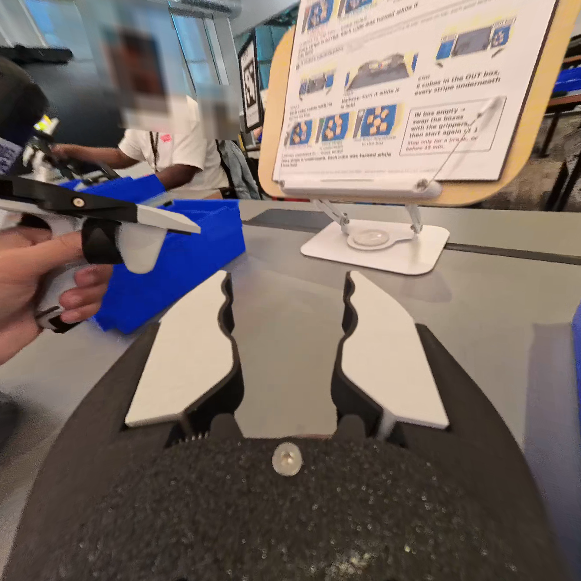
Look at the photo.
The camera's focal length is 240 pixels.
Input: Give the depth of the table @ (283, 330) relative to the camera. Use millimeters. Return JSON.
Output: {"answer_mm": 305}
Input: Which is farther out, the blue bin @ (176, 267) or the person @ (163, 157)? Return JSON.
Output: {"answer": "person"}
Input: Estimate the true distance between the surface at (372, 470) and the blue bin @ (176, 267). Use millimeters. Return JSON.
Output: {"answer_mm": 388}
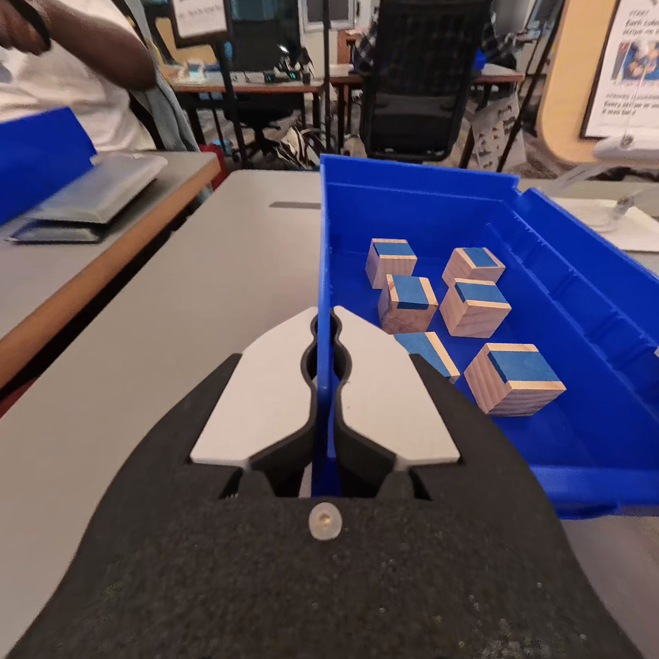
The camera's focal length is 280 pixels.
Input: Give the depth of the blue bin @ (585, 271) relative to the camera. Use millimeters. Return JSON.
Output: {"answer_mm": 207}
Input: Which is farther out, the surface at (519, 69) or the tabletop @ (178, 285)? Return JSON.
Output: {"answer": "surface at (519, 69)"}
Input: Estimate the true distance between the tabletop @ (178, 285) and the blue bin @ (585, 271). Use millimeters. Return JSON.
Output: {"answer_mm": 399}
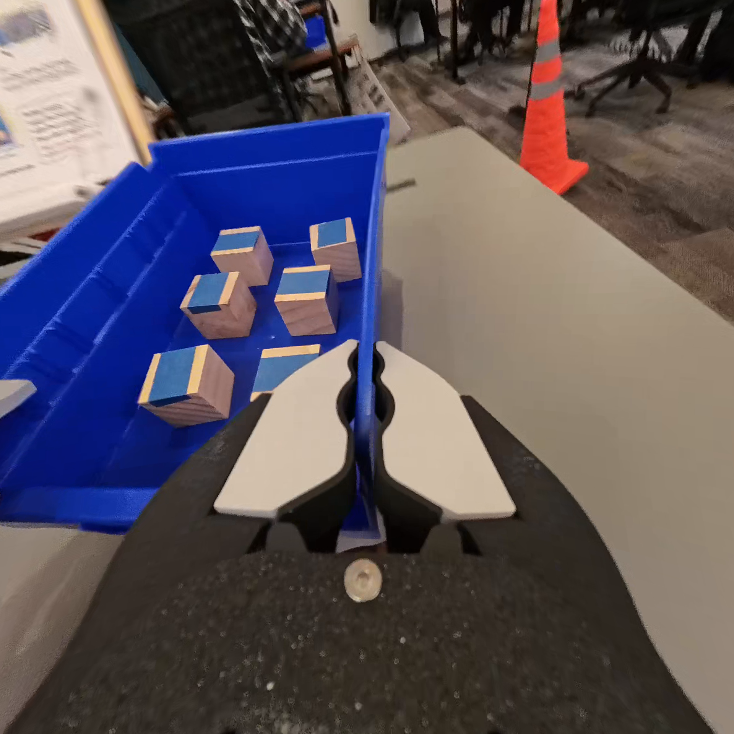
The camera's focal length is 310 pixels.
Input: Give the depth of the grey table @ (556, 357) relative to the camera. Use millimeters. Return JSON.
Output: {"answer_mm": 227}
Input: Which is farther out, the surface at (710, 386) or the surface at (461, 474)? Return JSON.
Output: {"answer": "surface at (710, 386)"}
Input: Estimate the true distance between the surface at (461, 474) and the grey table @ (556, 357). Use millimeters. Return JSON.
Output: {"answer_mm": 198}
